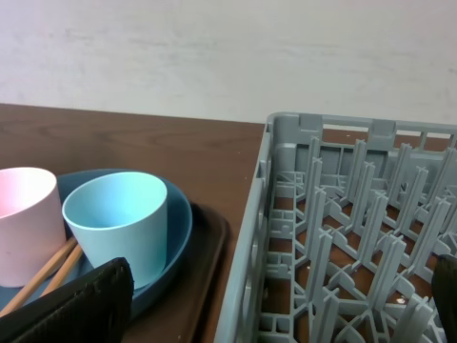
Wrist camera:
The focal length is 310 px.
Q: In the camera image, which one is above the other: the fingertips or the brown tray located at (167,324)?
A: the fingertips
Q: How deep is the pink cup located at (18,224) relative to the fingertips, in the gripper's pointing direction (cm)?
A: 11.7
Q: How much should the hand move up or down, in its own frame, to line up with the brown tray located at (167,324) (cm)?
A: down by 14.3
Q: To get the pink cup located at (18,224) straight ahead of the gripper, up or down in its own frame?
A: down
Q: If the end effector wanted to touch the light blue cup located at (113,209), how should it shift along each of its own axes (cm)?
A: left by 14.7 / down by 7.6 / forward by 16.6
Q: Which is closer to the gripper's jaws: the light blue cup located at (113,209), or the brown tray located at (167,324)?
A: brown tray
